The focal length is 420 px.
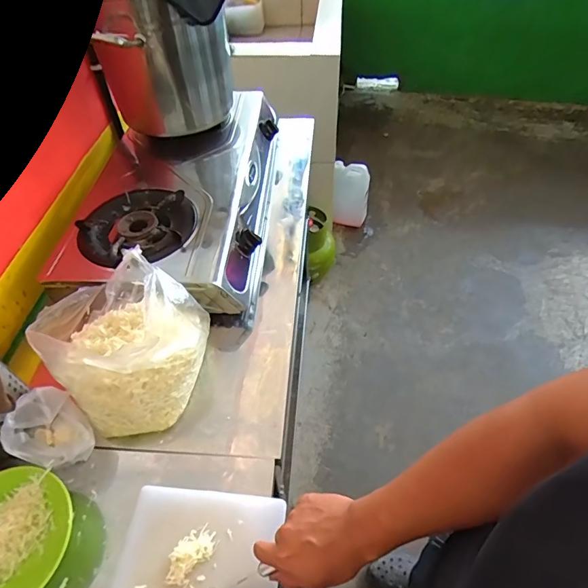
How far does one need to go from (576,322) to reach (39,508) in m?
1.828

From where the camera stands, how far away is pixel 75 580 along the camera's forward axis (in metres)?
0.536

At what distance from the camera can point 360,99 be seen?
8.146 feet

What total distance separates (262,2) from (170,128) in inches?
44.74

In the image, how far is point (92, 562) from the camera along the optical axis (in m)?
0.550

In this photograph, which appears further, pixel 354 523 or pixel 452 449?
pixel 354 523

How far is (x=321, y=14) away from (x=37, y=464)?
1725mm

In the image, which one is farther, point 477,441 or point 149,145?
point 149,145

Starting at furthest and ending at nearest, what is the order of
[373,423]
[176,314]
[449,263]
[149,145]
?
1. [449,263]
2. [373,423]
3. [149,145]
4. [176,314]

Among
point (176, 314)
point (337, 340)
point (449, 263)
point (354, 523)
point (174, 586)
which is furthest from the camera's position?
point (449, 263)

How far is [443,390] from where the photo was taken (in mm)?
1507

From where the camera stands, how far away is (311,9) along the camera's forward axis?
169.1 centimetres

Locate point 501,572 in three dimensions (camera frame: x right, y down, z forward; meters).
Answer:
(0.146, 0.196, 0.297)

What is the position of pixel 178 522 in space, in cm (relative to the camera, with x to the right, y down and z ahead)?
(-15.5, 30.6, 56.6)

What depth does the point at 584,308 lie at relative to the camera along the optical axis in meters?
1.702

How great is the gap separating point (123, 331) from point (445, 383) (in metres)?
1.224

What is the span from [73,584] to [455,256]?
1745mm

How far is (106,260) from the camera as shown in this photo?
73.5cm

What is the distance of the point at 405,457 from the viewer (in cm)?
136.3

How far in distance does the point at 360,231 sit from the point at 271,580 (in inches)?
66.44

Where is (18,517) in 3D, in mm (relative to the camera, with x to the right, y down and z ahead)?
(-362, 293, 554)

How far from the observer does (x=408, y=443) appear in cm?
138.6

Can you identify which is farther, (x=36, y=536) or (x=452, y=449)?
(x=36, y=536)
